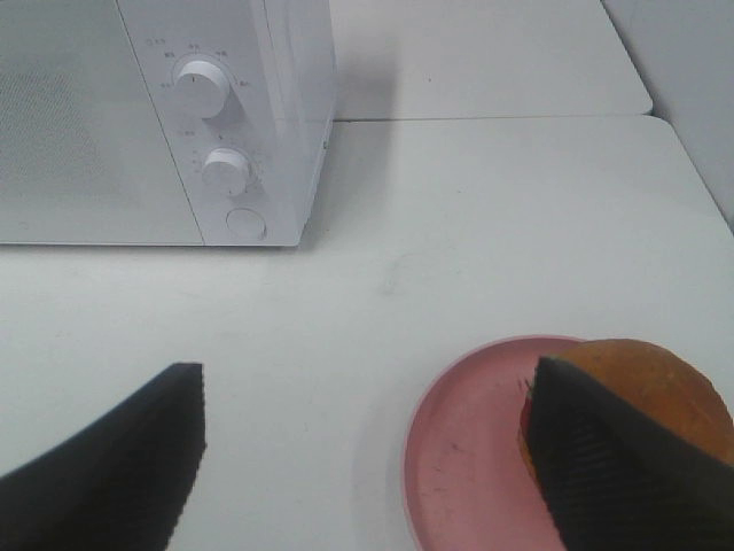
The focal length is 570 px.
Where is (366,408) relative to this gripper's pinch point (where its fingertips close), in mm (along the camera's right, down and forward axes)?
(-1, 86, 314)

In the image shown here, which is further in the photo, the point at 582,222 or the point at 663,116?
the point at 663,116

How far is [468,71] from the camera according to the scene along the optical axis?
78.1cm

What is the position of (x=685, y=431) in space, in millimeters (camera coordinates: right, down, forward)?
(166, 93, 303)

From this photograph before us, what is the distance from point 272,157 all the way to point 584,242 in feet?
0.981

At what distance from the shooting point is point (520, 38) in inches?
32.88

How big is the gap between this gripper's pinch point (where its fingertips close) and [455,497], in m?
0.297

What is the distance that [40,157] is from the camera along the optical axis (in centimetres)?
49.1

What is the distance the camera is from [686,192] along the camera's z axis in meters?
0.581

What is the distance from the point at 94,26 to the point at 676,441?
1.436 feet

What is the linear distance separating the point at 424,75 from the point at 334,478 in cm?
56.4

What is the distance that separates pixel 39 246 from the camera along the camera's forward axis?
23.22 inches

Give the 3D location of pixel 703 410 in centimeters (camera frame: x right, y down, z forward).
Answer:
(17.8, 8.3, 30.6)

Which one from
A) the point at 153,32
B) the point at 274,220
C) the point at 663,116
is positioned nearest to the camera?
the point at 153,32

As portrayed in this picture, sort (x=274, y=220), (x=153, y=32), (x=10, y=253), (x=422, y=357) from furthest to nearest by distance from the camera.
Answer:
(x=10, y=253) > (x=274, y=220) > (x=422, y=357) > (x=153, y=32)

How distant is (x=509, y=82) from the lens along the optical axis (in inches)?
29.69

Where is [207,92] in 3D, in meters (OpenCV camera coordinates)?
(-0.115, -0.116, 0.414)

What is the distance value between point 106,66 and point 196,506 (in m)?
0.321

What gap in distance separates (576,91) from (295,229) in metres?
0.428

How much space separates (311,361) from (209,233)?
0.534 feet

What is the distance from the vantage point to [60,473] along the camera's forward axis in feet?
0.249

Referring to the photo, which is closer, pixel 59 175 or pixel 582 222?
pixel 59 175

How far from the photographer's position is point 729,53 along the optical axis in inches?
21.42

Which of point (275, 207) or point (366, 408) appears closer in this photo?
point (366, 408)

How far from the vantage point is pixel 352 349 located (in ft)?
1.552

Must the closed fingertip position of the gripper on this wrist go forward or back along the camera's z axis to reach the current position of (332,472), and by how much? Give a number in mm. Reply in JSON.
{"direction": "forward", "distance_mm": 281}

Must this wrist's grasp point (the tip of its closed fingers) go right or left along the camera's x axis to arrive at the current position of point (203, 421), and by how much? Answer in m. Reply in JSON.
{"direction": "left", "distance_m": 0.034}
